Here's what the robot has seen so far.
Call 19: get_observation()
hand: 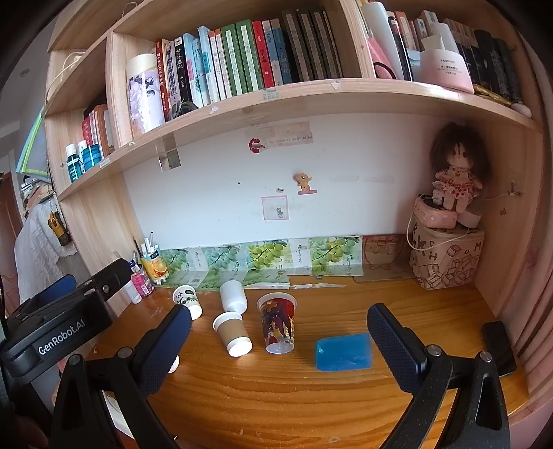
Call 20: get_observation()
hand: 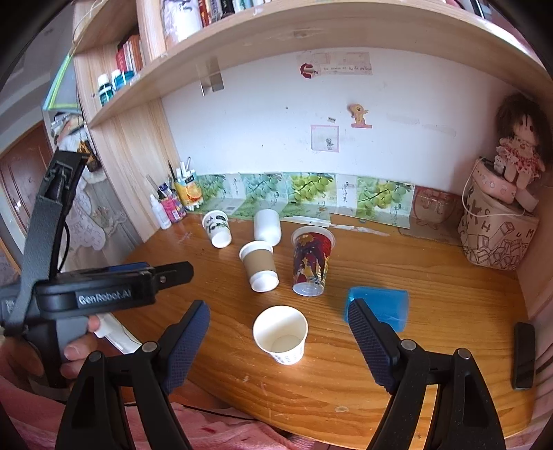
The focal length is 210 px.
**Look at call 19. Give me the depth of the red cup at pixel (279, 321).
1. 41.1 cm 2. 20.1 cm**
1

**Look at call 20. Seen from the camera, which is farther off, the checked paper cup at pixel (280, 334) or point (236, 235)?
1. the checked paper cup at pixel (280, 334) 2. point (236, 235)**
2

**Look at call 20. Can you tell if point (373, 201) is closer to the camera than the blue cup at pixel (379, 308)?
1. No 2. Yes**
1

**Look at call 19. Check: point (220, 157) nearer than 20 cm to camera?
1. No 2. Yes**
1

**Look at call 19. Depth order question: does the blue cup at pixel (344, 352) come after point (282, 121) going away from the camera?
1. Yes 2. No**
2

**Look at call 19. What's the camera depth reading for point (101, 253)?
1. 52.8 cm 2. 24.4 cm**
1

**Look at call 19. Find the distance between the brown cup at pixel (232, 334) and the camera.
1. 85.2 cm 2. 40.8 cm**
2

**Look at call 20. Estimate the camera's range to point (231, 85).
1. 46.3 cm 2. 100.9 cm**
1

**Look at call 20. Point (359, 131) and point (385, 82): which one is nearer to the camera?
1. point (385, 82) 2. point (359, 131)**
1

